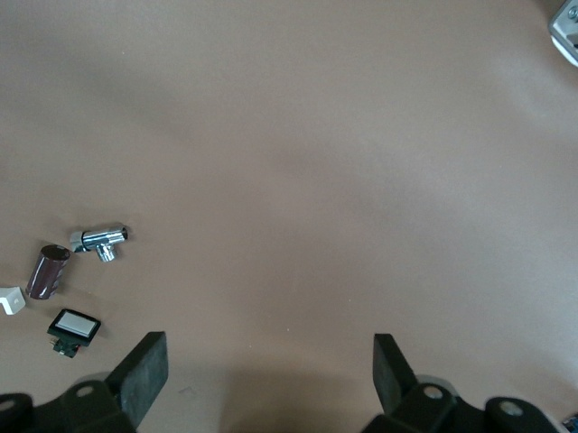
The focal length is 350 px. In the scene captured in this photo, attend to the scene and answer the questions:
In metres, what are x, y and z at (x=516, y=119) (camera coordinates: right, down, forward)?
(0.267, -0.120, 0.413)

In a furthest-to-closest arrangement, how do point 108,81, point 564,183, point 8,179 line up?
1. point 564,183
2. point 8,179
3. point 108,81

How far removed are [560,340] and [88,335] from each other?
0.699 m

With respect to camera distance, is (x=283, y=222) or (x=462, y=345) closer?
(x=283, y=222)

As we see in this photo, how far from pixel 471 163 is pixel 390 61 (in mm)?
163

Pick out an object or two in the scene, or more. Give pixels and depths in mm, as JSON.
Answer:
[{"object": "white-capped switch", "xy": [74, 327], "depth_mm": 430}, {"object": "brown cylinder", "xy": [46, 271], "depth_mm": 396}, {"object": "chrome fitting", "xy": [99, 241], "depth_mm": 396}]

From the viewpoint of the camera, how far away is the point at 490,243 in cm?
47.5

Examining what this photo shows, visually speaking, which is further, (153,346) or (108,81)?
(108,81)

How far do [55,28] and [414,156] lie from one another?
39.7cm

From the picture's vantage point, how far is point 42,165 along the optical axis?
1.239ft

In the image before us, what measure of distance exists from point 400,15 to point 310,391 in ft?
1.700

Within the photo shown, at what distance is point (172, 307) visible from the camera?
1.510 feet

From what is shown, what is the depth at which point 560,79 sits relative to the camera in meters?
0.401

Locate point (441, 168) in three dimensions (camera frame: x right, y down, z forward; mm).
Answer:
(183, -64, 427)

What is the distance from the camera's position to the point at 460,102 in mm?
398

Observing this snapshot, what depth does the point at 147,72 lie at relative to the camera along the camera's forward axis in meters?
0.355

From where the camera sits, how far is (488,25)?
0.371 metres

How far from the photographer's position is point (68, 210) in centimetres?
39.9
